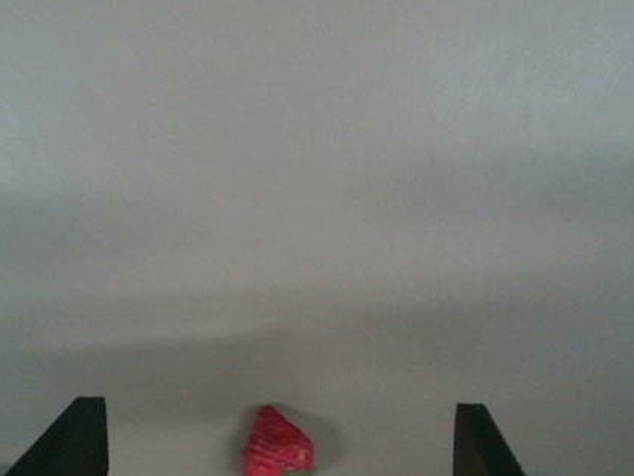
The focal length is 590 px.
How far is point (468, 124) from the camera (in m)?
0.259
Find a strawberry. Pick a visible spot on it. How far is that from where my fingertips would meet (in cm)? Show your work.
Where the fingertips would meet: pixel (281, 436), depth ≈ 16.4 cm
Strawberry: pixel (278, 453), depth ≈ 24.8 cm
Ahead = object depth - fingertip depth = 24.8 - 16.4 = 8.4 cm
Right of the fingertips ≈ -0.7 cm
Down from the fingertips ≈ 3.9 cm
Total distance = √(ahead² + right² + down²) = √(8.4² + (-0.7)² + 3.9²) = 9.3 cm
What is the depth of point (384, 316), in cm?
26.6
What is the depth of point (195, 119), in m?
0.253
